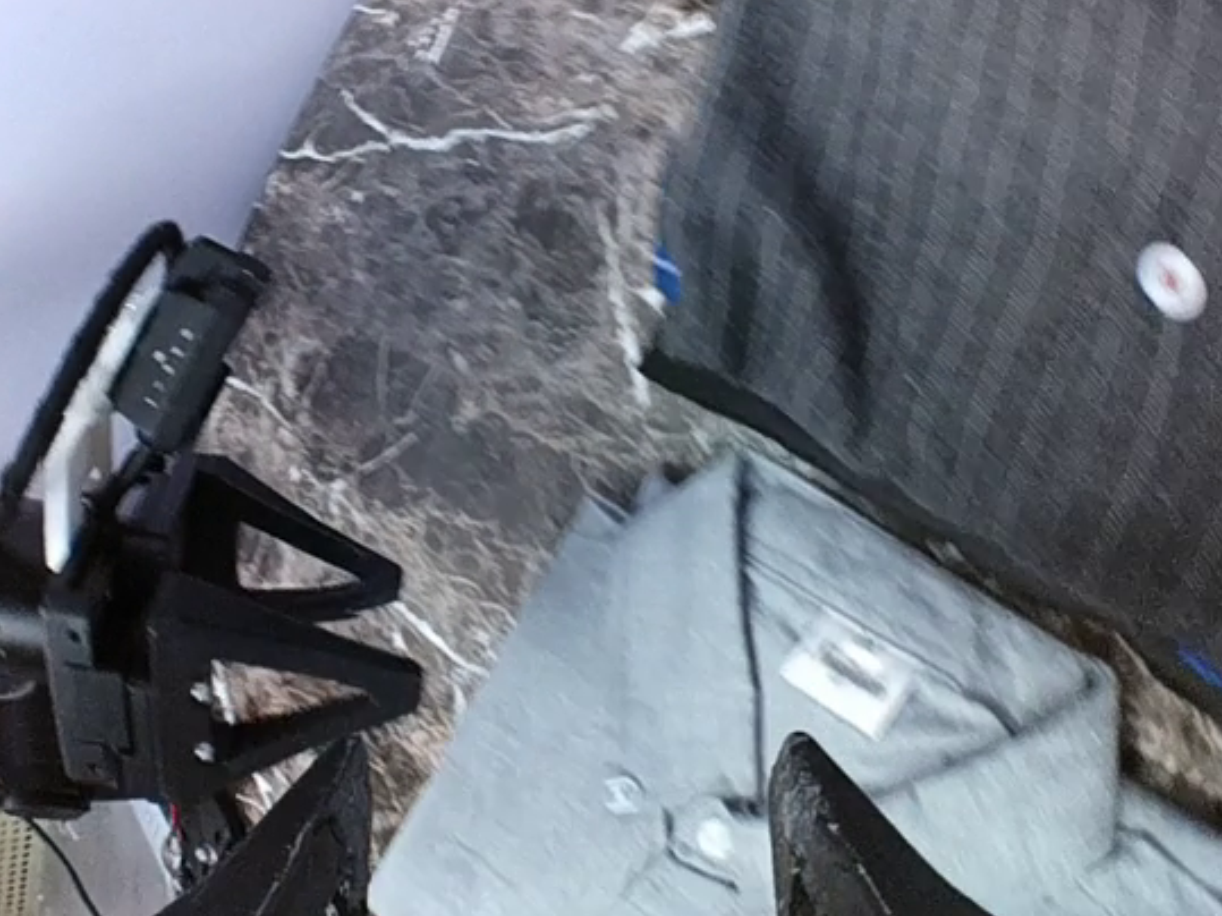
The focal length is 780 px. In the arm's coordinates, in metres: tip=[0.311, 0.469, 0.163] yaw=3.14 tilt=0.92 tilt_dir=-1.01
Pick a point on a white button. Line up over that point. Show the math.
White button: at (1170, 277)
Spot straight below the gripper: (834, 681)
Error right in the picture ~ 0.090 m
Error up in the picture ~ 0.070 m
Picture right, in the arm's axes = (cos(yaw), sin(yaw)) = (cos(3.14), sin(3.14)) = (-1.000, 0.002)
Picture up, in the arm's axes = (-sin(yaw), cos(yaw)) = (-0.002, -1.000)
Move = error right * picture right + error up * picture up = 0.090 * (-1.000, 0.002) + 0.070 * (-0.002, -1.000) = (-0.090, -0.070) m
Target = tip + move = (0.311, 0.469) + (-0.090, -0.070) = (0.221, 0.399) m
Distance to move = sqrt((-0.090)**2 + (-0.070)**2) = 0.114 m
Lined up to begin with (within 0.02 m)? 0.114 >= 0.02, so no
